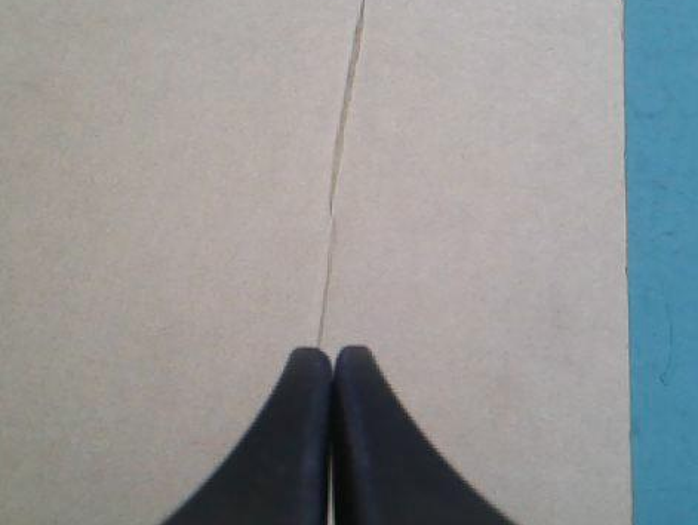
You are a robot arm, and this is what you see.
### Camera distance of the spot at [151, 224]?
The spot at [151, 224] is at a depth of 10.3 inches.

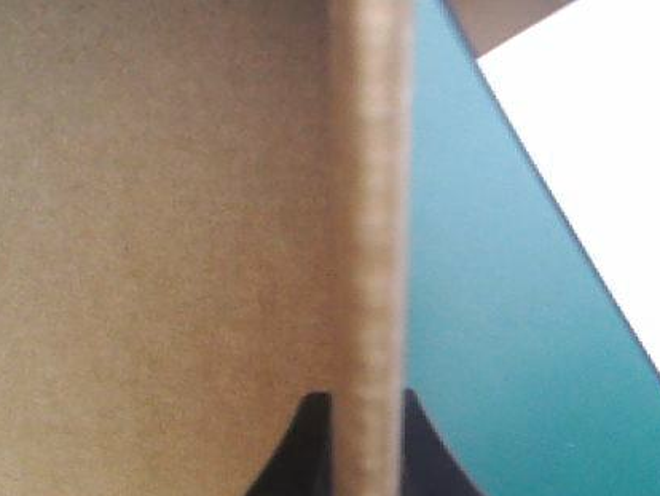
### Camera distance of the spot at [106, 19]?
The spot at [106, 19] is at a depth of 5.9 inches.

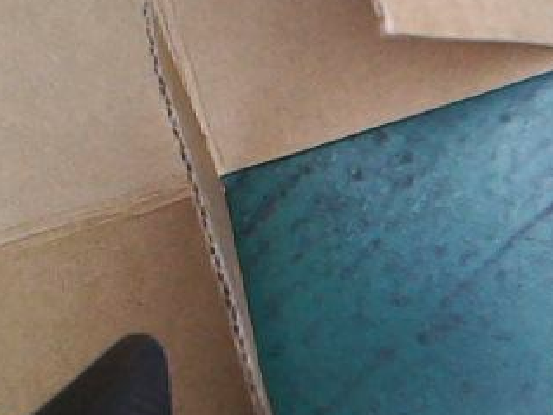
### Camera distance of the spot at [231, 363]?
The spot at [231, 363] is at a depth of 8.8 inches.

